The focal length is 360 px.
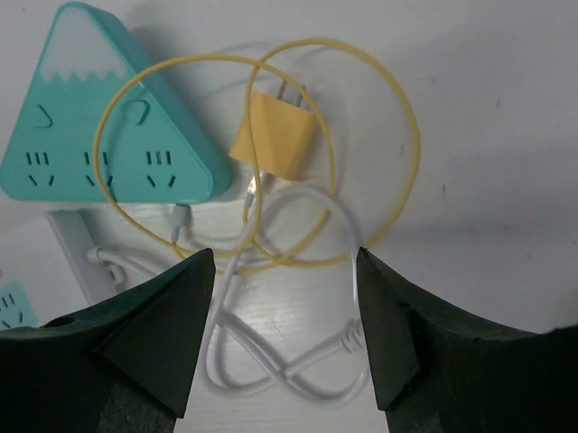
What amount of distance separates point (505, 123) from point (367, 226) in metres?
0.105

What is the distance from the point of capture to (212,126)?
241mm

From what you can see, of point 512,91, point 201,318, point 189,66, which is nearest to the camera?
point 201,318

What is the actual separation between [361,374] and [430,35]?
0.728 ft

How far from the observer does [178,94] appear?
24.3 cm

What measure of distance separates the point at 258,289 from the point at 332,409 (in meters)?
0.097

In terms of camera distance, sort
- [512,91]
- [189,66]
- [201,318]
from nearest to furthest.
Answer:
1. [201,318]
2. [512,91]
3. [189,66]

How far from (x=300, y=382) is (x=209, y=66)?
225 mm

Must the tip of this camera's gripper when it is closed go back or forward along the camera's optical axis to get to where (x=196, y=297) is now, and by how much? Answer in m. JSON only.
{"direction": "back", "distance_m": 0.026}

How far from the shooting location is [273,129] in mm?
209

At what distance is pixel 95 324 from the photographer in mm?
72

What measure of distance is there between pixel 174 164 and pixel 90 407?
165 mm

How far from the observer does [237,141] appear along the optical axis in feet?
0.698

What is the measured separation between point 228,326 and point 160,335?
6.49 inches

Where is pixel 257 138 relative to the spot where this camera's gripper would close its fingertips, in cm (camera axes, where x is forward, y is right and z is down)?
(6.1, -1.7, -6.4)

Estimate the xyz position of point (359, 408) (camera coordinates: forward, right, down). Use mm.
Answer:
(241, 43, 132)

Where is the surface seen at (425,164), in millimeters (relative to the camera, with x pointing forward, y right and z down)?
(223, 81, -32)

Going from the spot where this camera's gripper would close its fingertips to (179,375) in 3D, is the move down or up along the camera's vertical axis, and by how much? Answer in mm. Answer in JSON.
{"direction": "down", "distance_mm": 30}

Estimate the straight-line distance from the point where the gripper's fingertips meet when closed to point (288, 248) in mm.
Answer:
91

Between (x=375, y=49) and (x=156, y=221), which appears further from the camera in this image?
(x=156, y=221)

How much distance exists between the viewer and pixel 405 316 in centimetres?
8.0

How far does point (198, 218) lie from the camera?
0.248 meters

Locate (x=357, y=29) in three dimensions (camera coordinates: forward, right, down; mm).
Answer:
(223, 38, -118)

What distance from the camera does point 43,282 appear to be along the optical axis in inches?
9.31

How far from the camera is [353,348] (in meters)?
0.238
